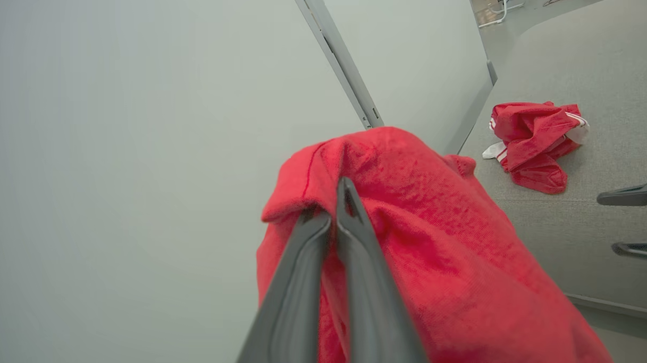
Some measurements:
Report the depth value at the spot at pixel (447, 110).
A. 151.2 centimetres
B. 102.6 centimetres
B.
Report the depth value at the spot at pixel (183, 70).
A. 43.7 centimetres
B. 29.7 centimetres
A.
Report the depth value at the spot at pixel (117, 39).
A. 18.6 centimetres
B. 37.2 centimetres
B.
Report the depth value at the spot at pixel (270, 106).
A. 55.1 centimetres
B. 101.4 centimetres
A.
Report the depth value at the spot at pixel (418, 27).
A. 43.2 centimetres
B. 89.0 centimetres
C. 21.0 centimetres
B.
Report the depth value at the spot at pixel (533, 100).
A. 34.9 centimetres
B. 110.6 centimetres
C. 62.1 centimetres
C.
